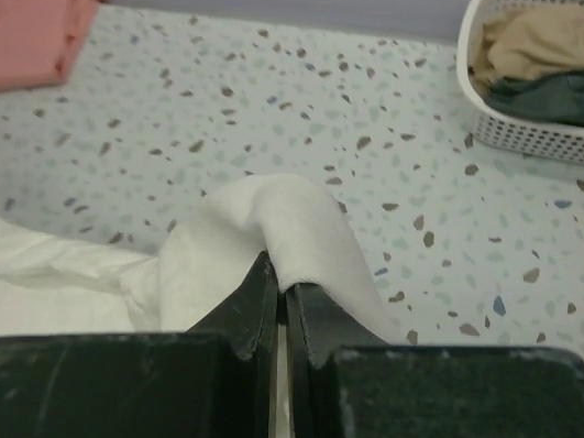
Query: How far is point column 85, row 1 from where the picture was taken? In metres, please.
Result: 0.736 metres.
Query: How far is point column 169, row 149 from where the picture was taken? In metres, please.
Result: 0.601 metres.
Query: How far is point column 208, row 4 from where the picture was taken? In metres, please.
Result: 0.729 metres.
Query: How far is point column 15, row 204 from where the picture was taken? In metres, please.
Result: 0.585 metres.
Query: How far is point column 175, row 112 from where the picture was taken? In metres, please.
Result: 0.628 metres.
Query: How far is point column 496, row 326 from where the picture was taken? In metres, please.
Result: 0.462 metres.
